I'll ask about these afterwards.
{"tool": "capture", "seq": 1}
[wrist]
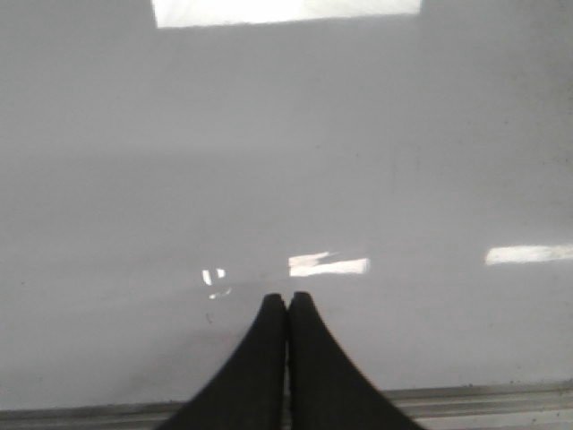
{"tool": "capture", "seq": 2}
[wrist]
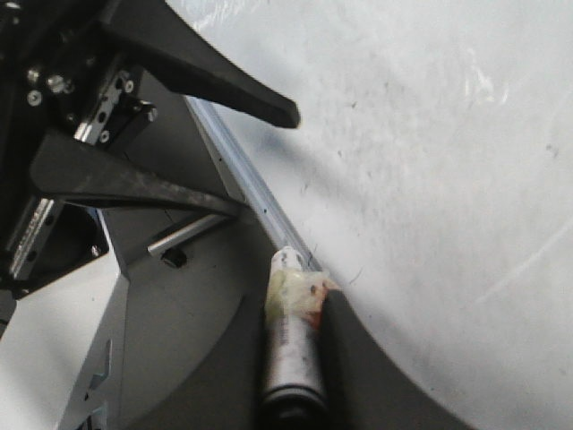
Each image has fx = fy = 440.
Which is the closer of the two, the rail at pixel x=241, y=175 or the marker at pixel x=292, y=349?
marker
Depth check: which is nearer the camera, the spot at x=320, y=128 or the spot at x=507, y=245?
spot at x=507, y=245
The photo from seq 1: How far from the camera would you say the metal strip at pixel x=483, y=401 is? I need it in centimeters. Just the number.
14.8
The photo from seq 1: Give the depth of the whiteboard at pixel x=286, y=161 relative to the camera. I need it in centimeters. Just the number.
15.0
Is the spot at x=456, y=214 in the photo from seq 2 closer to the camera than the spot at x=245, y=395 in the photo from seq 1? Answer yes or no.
no
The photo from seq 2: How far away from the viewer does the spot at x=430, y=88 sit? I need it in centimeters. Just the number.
20.6
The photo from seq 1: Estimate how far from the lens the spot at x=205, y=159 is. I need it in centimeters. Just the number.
14.7
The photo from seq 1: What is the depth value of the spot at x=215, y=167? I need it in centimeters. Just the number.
14.7
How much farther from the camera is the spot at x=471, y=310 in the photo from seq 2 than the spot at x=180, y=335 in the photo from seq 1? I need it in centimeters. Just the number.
4.8
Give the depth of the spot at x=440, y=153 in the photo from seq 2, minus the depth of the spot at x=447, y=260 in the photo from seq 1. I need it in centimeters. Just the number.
4.8
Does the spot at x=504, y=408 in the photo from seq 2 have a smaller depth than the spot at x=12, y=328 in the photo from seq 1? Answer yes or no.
no
